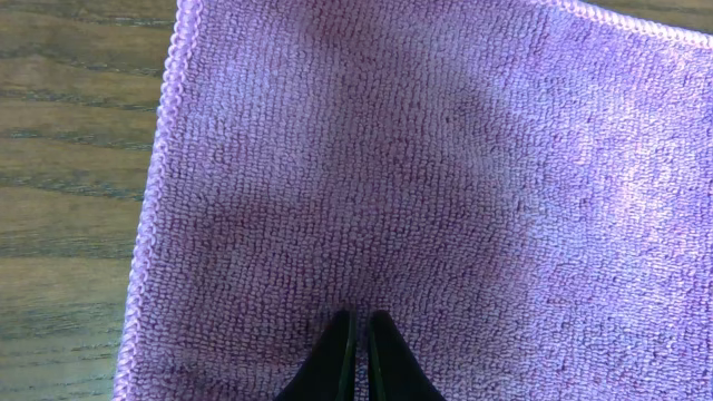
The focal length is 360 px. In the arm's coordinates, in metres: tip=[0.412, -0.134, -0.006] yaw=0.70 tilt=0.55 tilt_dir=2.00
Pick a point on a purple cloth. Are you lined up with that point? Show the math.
Purple cloth: at (431, 160)
Where the gripper would land: (355, 328)
Error right in the image ~ 0.022 m
Error up in the image ~ 0.046 m
Image right, in the arm's axes = (cos(yaw), sin(yaw)) = (cos(0.70), sin(0.70)) = (0.765, 0.644)
Image up, in the arm's axes = (-sin(yaw), cos(yaw)) = (-0.644, 0.765)
Move = error right * image right + error up * image up = 0.022 * (0.765, 0.644) + 0.046 * (-0.644, 0.765) = (-0.013, 0.049) m
Goal = tip + move = (0.412, -0.134) + (-0.013, 0.049) = (0.399, -0.085) m
Length of the move = sqrt((-0.013)**2 + 0.049**2) = 0.051 m
Lined up (within 0.02 m)? 0.051 >= 0.02, so no
